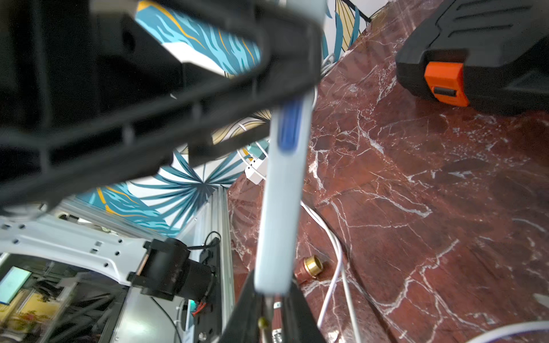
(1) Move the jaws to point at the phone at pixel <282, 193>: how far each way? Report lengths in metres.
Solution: right: 0.003, then up: 0.059
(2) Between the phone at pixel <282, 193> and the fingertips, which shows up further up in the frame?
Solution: the phone at pixel <282, 193>
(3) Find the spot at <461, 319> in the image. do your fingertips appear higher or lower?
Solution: higher
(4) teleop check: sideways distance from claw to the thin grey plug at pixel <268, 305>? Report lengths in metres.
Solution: left: 0.001
